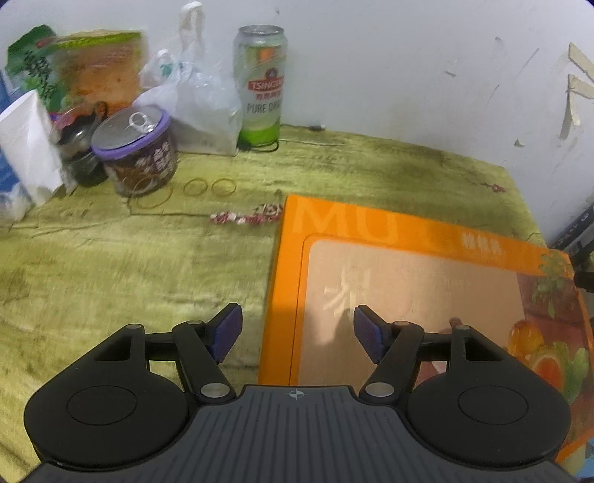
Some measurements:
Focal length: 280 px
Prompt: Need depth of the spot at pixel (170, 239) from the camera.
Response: 27.5 centimeters from the camera.

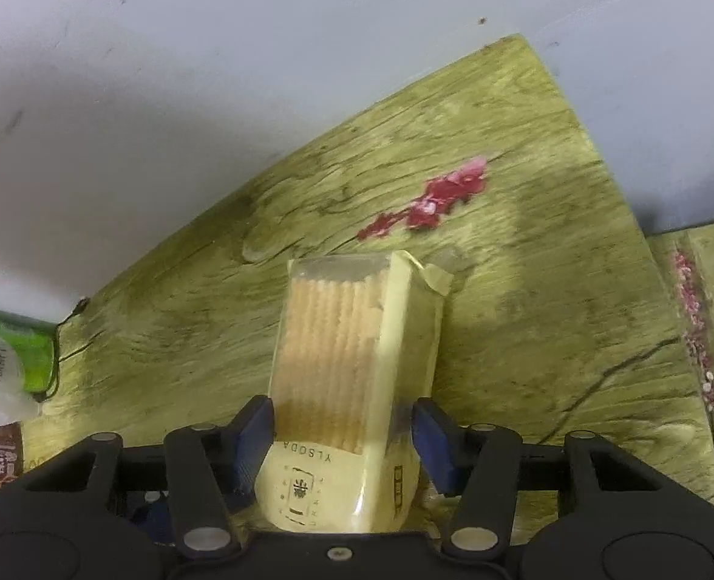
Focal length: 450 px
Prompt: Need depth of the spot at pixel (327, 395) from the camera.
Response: 12.8 centimeters from the camera.

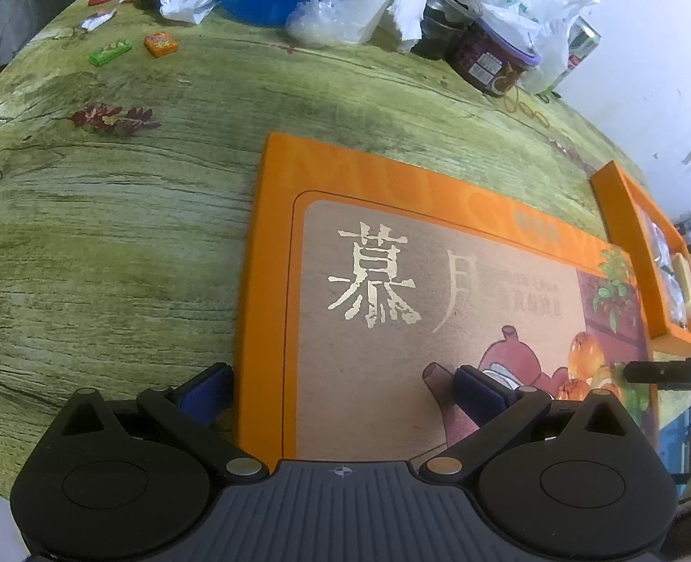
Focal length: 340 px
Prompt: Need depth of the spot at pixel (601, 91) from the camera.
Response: 43.8 centimeters from the camera.

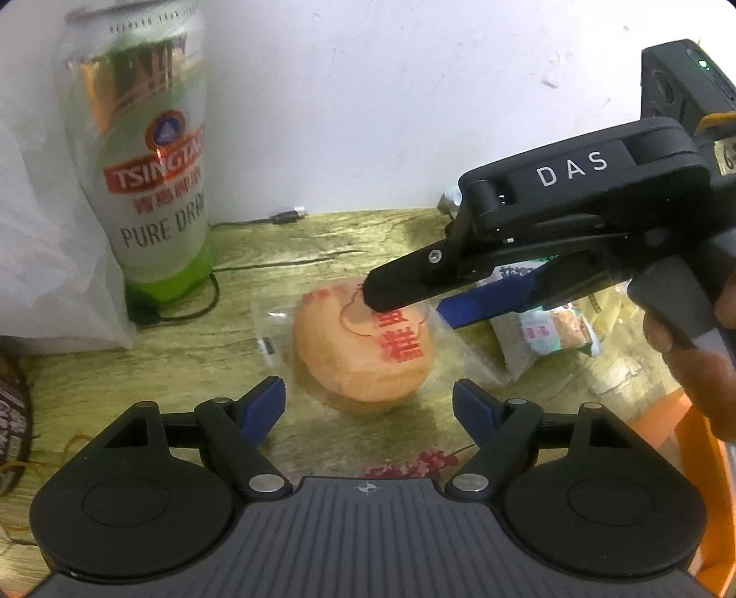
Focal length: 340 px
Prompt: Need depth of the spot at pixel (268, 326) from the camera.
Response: 19.3 centimeters from the camera.

